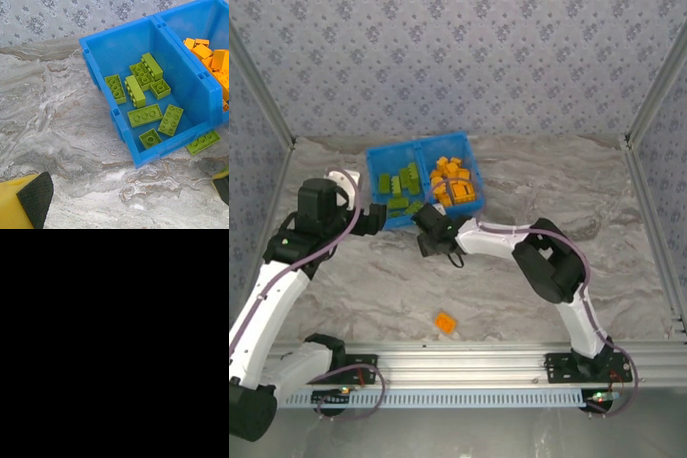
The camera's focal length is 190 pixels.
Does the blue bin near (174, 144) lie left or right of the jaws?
right
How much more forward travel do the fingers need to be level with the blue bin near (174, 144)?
184 mm
